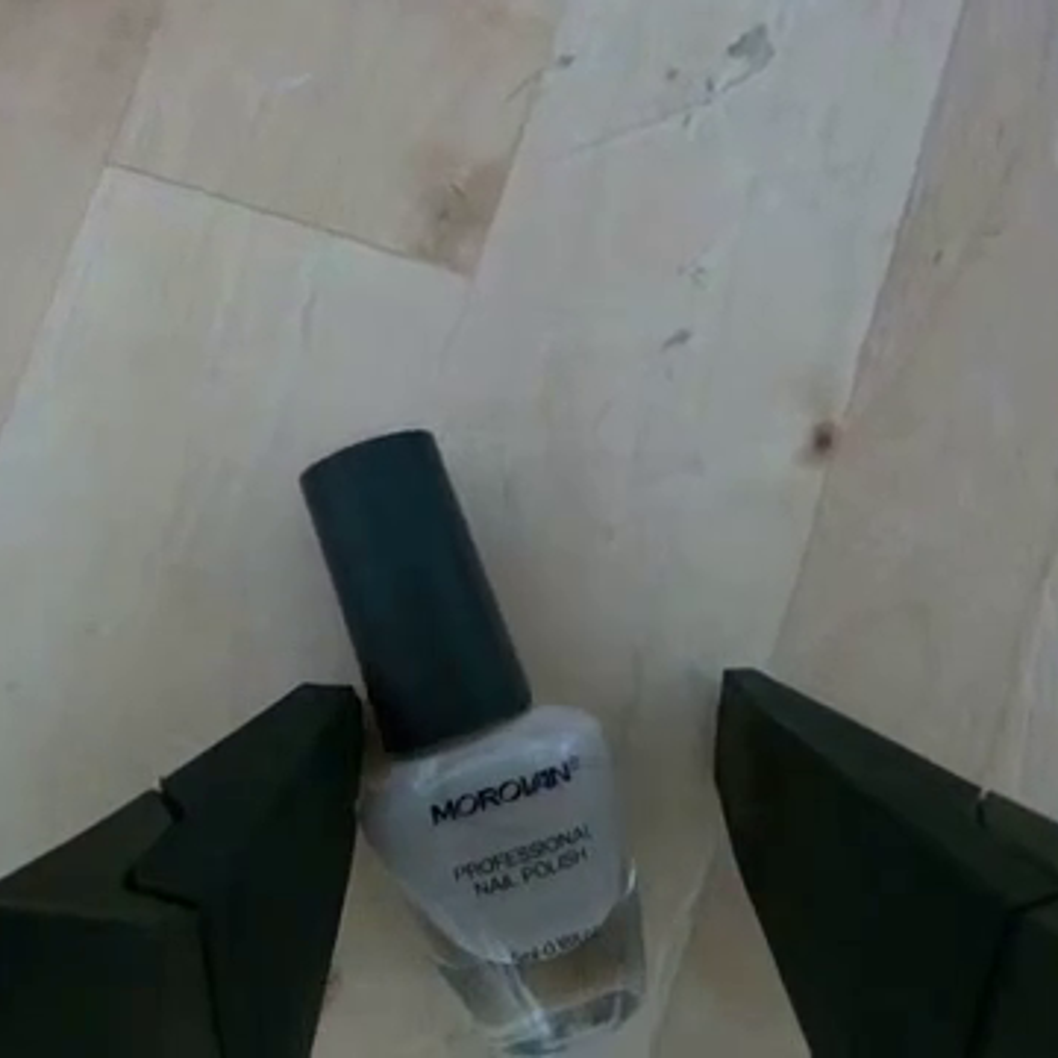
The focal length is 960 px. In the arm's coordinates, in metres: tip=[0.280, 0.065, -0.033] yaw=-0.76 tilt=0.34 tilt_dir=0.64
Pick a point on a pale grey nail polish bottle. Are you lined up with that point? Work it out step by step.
Pale grey nail polish bottle: at (498, 839)
Spot straight below the gripper: (533, 704)
Offset right in the picture ≈ -0.007 m
Offset up in the picture ≈ -0.008 m
Picture right, in the arm's axes = (cos(yaw), sin(yaw)) = (cos(-0.76), sin(-0.76)) = (0.725, -0.689)
Picture up, in the arm's axes = (-sin(yaw), cos(yaw)) = (0.689, 0.725)
Move = offset right × picture right + offset up × picture up = -0.007 × (0.725, -0.689) + (-0.008) × (0.689, 0.725) = (-0.011, -0.001) m
New position = tip + move = (0.280, 0.065) + (-0.011, -0.001) = (0.269, 0.064) m
Distance to move = √((-0.011)² + (-0.001)²) = 0.011 m
Lined up (within 0.02 m)? 0.011 < 0.02, so yes
